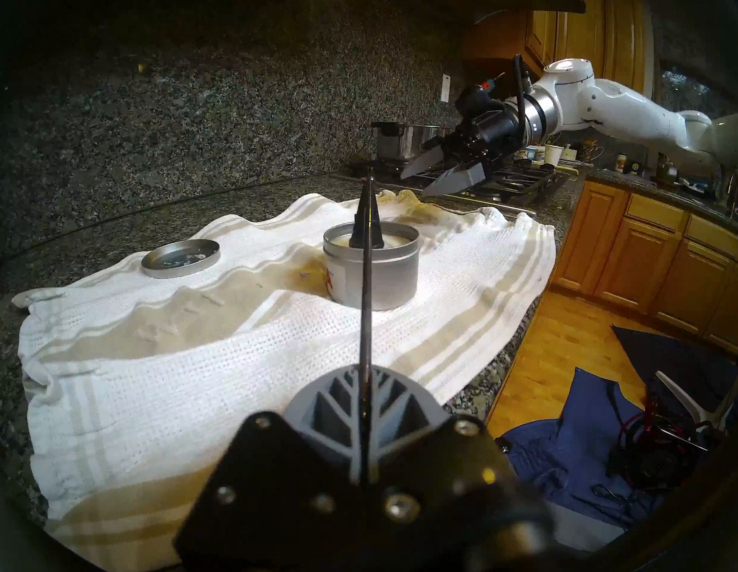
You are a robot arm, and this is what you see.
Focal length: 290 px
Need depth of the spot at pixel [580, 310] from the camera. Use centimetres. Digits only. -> 176
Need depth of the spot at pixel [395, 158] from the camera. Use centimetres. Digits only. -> 72
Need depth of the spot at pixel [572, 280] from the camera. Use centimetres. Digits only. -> 184
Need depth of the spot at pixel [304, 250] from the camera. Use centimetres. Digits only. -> 32
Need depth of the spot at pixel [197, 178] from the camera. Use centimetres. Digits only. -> 55
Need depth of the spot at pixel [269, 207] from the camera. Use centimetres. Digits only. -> 50
